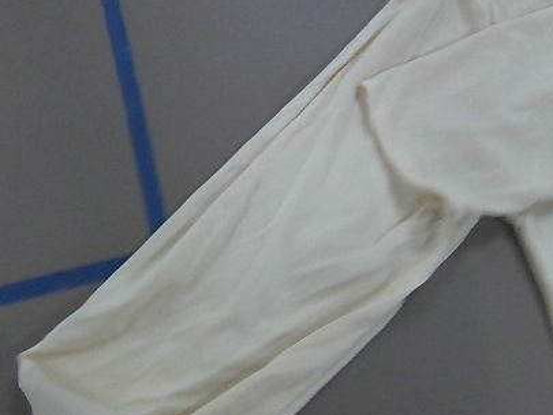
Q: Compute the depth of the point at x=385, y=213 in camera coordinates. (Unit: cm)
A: 34.4 centimeters
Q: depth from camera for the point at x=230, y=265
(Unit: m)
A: 0.323 meters
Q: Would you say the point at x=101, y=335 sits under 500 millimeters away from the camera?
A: yes
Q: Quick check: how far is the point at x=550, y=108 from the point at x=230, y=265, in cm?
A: 21.0 centimeters
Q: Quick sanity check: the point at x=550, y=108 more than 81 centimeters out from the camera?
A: no
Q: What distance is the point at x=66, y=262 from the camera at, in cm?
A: 31.8 centimeters
